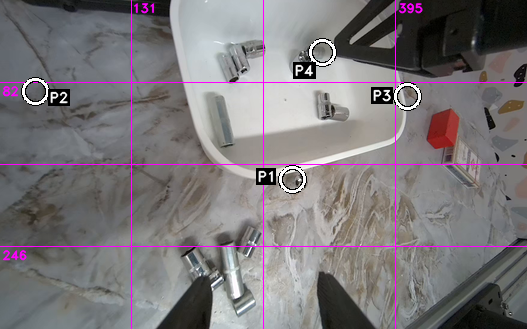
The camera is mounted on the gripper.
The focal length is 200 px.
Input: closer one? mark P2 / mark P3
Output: mark P2
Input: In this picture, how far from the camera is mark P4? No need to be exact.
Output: approx. 27 centimetres
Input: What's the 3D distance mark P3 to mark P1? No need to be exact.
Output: approx. 27 centimetres
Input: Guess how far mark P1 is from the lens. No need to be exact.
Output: approx. 24 centimetres
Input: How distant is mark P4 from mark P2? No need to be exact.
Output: approx. 29 centimetres
